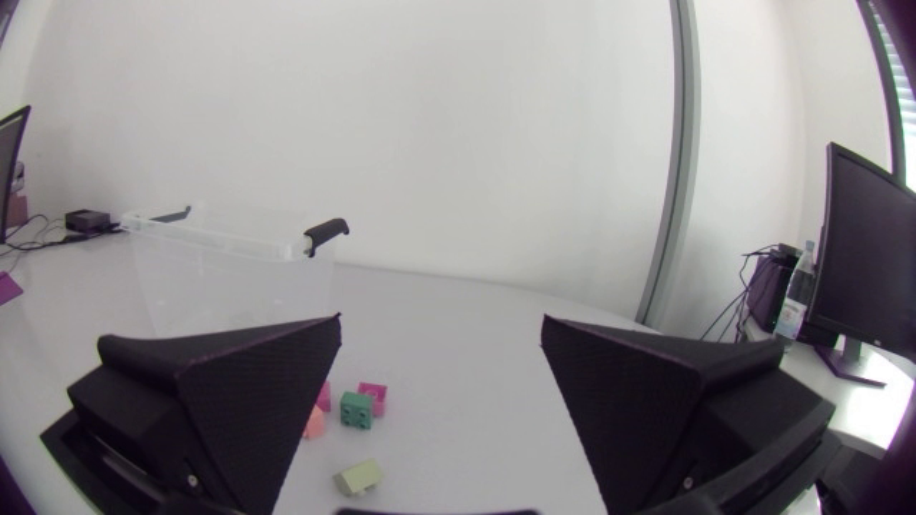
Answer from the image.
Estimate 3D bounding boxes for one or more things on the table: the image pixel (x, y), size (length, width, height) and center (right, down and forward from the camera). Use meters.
- light green toy block: [357, 479]; [0.034, 0.020, 0.035]; [-0.074, 0.181, 0.200] m
- teal toy block: [355, 408]; [0.029, 0.018, 0.031]; [-0.099, 0.157, 0.285] m

